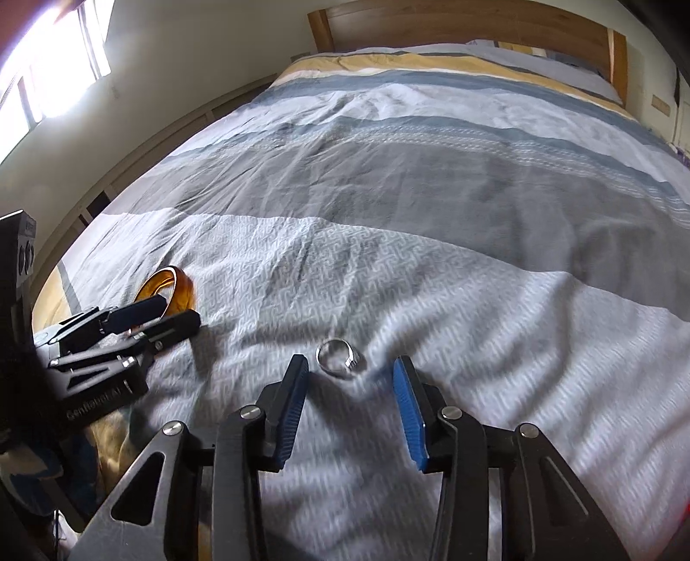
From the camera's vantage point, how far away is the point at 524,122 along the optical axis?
275mm

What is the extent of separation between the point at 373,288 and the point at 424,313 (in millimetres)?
32

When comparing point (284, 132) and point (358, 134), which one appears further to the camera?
point (284, 132)

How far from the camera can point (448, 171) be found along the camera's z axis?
0.206 metres

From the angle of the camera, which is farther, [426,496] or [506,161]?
[506,161]

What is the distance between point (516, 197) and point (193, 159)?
0.584 metres

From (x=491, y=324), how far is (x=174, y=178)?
55.4cm

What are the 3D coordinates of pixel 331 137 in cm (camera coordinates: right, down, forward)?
(-2.5, -20.3, 30.2)

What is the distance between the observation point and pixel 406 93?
42.8cm

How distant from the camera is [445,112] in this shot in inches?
12.48

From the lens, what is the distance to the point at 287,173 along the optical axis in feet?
0.835

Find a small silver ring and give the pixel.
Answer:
(339, 358)

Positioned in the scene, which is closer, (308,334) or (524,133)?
(308,334)

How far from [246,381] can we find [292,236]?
10.3 centimetres

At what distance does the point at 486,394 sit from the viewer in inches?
4.09

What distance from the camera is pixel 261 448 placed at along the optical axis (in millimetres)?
64

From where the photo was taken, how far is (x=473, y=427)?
0.070m

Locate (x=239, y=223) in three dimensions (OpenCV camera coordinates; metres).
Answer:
(-0.100, -0.063, 0.216)
